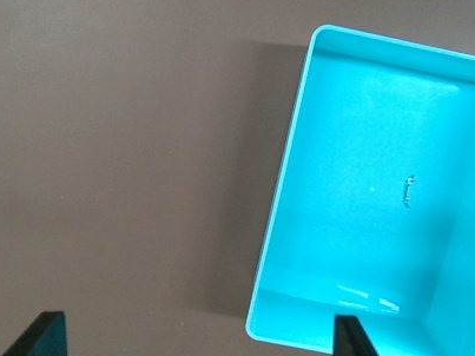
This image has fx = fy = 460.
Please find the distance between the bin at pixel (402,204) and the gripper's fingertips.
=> 17.3 inches
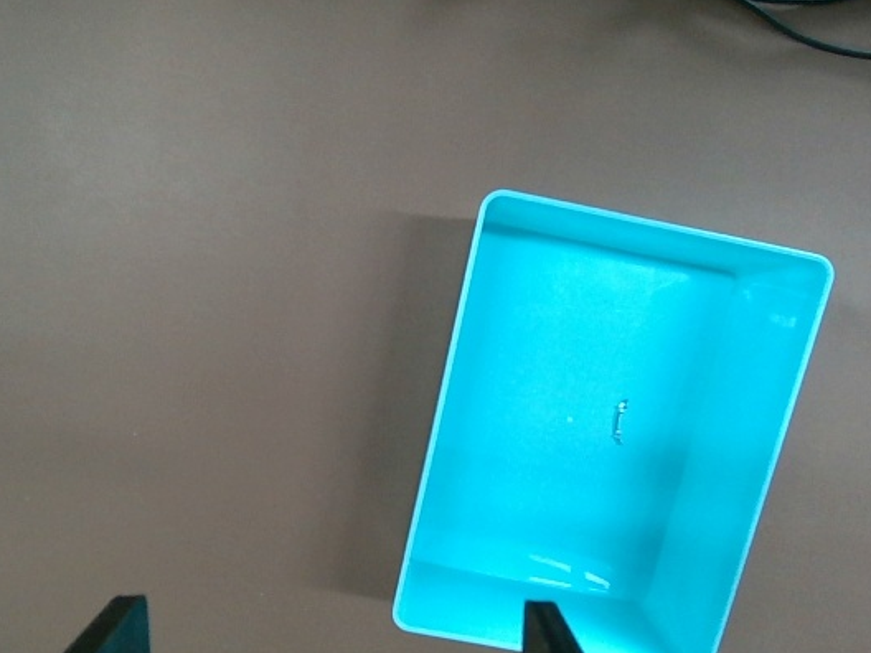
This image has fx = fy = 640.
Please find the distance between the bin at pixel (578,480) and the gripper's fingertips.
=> 17.0 inches
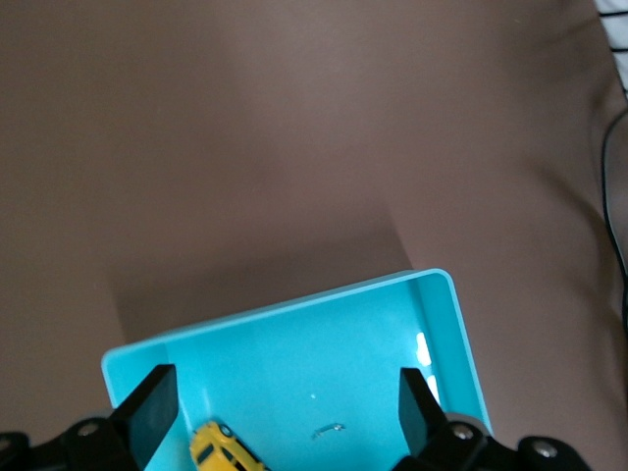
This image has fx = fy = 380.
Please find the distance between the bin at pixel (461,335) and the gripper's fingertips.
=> 9.0 inches
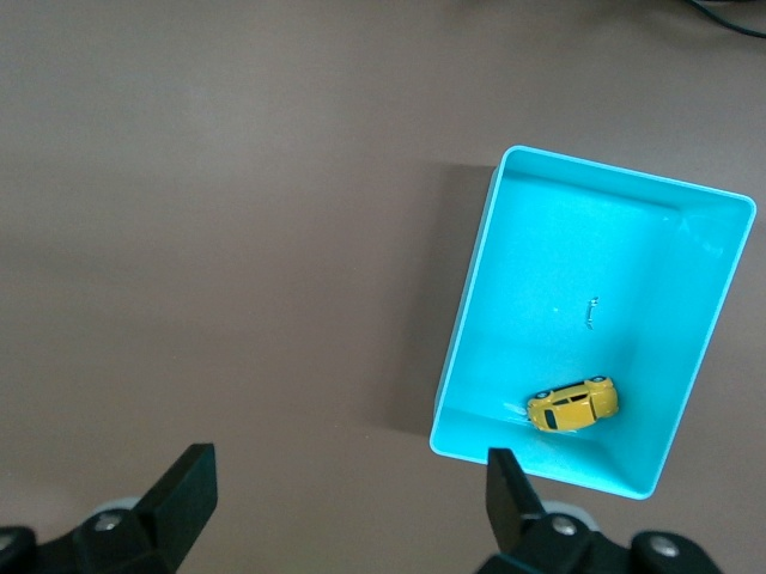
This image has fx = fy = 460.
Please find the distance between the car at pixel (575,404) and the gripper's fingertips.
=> 17.6 inches
